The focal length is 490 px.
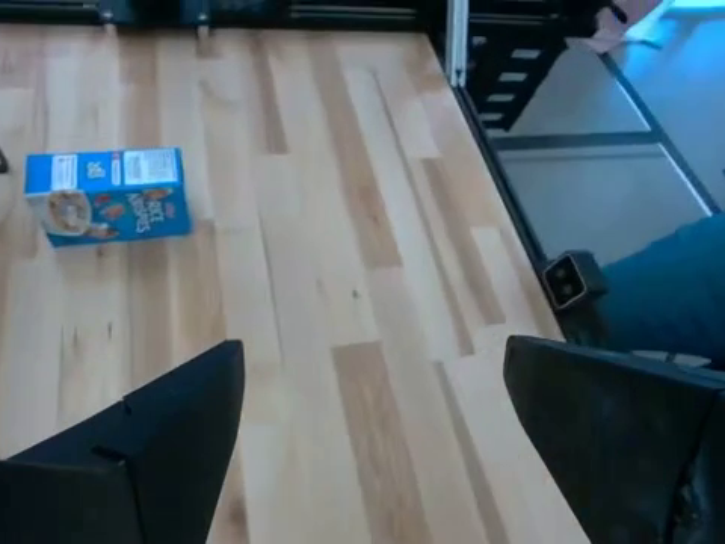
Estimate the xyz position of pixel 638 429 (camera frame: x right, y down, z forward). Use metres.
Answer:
(0.038, 0.022, 0.069)

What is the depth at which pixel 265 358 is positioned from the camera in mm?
415

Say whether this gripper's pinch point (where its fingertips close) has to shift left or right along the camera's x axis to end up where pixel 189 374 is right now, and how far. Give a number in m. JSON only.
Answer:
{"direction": "left", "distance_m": 0.033}

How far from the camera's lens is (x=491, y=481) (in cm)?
40.7

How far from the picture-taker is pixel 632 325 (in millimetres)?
856

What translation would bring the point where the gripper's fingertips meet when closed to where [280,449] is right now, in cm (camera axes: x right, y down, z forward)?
(-6.8, 12.0, 27.0)

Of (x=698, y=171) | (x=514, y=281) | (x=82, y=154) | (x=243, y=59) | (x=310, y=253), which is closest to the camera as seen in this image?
(x=82, y=154)

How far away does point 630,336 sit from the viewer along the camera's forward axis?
34.05 inches

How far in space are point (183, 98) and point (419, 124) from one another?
282 millimetres

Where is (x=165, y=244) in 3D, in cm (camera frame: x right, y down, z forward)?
(-18.6, -2.6, 44.7)

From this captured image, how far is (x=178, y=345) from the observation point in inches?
15.84

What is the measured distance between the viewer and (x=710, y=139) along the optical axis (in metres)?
2.321

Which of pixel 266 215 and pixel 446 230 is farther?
pixel 446 230

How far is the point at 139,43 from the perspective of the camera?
0.576 meters

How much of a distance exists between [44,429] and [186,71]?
1.382 feet

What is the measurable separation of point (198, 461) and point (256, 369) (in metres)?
0.341

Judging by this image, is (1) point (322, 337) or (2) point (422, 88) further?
(2) point (422, 88)

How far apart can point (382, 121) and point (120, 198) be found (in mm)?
330

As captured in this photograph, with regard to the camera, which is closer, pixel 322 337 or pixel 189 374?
pixel 189 374

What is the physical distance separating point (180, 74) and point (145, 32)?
0.087 m

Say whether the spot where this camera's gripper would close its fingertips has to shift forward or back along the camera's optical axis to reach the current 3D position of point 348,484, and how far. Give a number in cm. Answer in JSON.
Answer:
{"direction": "forward", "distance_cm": 26.9}

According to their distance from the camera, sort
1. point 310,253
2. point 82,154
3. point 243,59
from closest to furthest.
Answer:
point 82,154 < point 310,253 < point 243,59

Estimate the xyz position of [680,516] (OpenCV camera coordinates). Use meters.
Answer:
(0.040, 0.031, 0.063)

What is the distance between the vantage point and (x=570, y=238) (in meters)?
1.814

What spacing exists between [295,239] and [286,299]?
69 millimetres

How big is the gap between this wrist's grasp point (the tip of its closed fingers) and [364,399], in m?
0.319

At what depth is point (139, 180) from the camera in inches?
15.27
